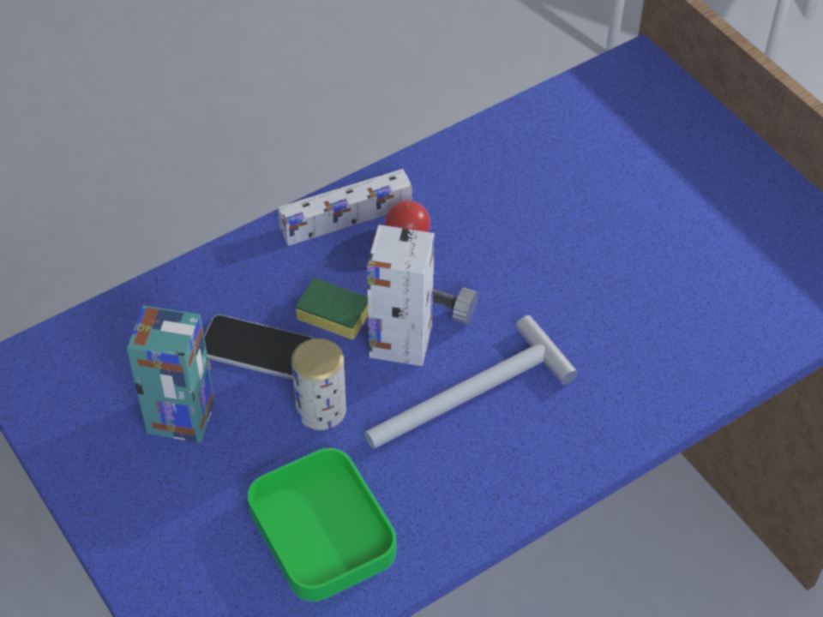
The straight-line distance between the can at (319, 384) and the box at (343, 206) is thirty-six centimetres.
The depth at the tray at (321, 524) is one hundred ninety-four centimetres.
The camera is separated from the box at (343, 206) by two hundred twenty-one centimetres.
Of the spot at (339, 582) and the spot at (326, 175), the one in front from the camera's view is the spot at (339, 582).
Depth comparison of the spot at (495, 443) and the spot at (443, 604): the farther is the spot at (443, 604).
